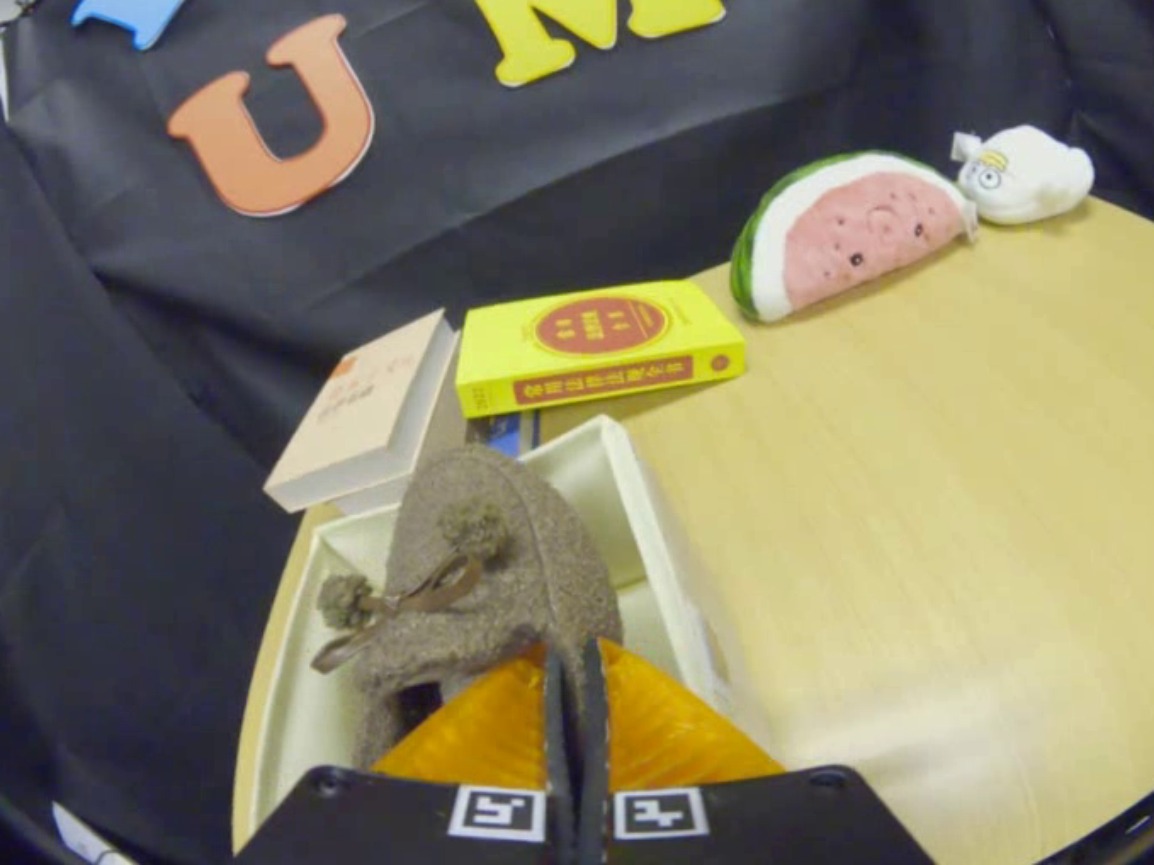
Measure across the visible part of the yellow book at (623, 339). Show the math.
True size ~ 27.2 cm
Opposite edges: (455, 365), (731, 323)
Size in the image = sqrt((731 - 455)**2 + (365 - 323)**2) = 279 px
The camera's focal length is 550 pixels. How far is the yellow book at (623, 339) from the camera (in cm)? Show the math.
Depth = focal length * true size / size in the image = 550 * 27.2 / 279 = 53.6 cm
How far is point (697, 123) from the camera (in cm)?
69.1
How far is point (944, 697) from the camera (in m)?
0.20
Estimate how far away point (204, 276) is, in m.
0.72
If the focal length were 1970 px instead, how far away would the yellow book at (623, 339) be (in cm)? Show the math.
Depth = focal length * true size / size in the image = 1970 * 27.2 / 279 = 192.1 cm
